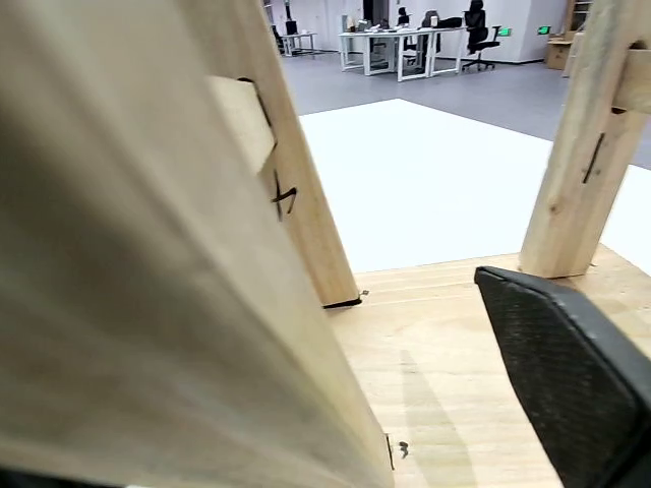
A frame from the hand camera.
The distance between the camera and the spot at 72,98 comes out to 3.3 cm.
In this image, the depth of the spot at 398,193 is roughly 36.7 cm.
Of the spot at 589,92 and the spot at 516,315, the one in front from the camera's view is the spot at 516,315.
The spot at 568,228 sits 20.7 cm from the camera.
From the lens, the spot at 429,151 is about 46.7 cm away.
